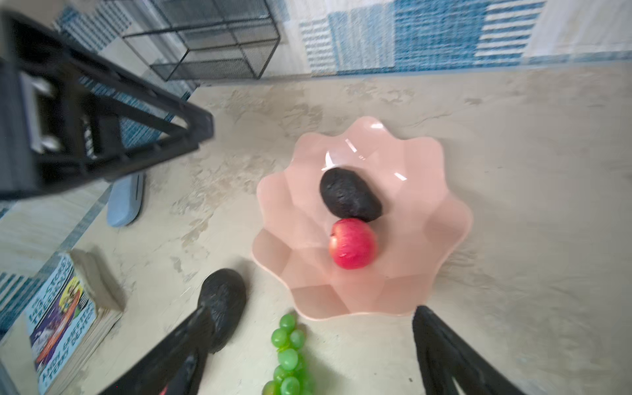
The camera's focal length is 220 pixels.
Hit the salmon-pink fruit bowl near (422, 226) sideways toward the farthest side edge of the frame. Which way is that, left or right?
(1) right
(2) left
2
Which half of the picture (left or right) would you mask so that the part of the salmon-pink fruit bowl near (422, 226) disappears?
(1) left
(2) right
2
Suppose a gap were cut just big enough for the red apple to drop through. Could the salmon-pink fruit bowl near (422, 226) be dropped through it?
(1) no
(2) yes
1
